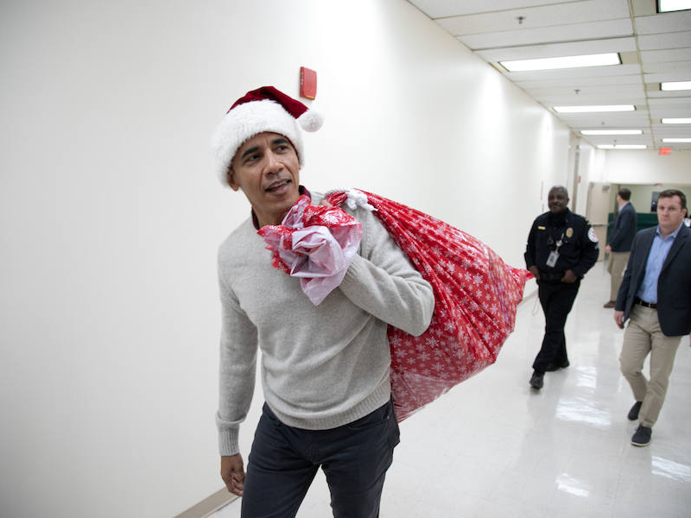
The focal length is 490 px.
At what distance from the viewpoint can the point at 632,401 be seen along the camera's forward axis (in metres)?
3.60

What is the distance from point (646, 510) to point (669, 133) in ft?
33.1

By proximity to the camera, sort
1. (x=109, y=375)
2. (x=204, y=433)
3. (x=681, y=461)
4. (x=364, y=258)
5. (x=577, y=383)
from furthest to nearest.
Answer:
1. (x=577, y=383)
2. (x=681, y=461)
3. (x=204, y=433)
4. (x=109, y=375)
5. (x=364, y=258)

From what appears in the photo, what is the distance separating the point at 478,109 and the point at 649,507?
4059mm

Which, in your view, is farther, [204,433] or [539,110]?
[539,110]

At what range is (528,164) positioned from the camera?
24.1 feet

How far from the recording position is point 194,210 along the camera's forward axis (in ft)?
6.90

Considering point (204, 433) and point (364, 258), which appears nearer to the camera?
point (364, 258)

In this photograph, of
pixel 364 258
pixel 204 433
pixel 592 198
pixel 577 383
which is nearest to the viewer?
pixel 364 258

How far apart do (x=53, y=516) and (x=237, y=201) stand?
1.41 meters

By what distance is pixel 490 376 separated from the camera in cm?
410

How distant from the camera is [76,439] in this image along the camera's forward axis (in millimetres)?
1741

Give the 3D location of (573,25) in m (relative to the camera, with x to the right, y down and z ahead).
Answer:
(1.94, -1.98, 4.18)

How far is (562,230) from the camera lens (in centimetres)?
381

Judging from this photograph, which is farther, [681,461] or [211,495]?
[681,461]

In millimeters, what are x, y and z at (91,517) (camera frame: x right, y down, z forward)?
(-944, 960, 1812)

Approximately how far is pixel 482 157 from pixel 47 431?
4926mm

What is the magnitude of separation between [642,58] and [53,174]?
5.56m

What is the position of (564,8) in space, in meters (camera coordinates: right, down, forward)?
(1.69, -1.94, 3.80)

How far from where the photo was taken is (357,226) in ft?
3.44

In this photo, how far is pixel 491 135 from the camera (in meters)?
5.73

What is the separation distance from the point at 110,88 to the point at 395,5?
8.02 ft

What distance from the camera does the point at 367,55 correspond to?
3.16m
